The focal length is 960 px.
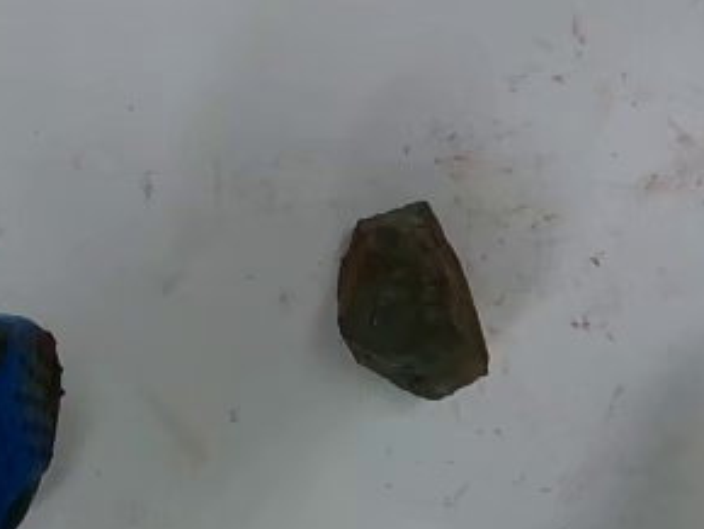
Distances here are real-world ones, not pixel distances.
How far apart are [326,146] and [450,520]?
0.067 meters

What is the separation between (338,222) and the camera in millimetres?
143

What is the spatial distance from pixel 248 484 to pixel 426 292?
0.052m

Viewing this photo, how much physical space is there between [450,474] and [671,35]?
0.076m

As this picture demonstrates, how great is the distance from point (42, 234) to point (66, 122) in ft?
0.056

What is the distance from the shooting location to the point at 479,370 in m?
0.132

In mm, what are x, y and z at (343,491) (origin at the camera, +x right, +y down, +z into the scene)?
(-1, 38, 157)

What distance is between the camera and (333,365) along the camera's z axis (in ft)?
0.492

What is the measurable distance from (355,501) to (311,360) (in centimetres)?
2.7

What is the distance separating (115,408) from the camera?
0.150m

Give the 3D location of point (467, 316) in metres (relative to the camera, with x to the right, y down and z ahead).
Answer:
(0.015, 0.007, 0.128)

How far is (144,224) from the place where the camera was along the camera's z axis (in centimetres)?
14.2

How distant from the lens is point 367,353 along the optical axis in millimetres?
132

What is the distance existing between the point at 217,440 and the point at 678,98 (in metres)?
0.087

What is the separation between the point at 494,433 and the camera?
155mm

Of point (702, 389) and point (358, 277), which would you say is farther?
point (702, 389)

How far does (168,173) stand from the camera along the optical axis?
0.140 meters

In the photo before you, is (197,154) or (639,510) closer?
(197,154)

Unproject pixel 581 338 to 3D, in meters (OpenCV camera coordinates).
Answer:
(0.036, 0.012, 0.151)

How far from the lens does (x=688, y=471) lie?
159mm

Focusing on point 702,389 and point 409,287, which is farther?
point 702,389
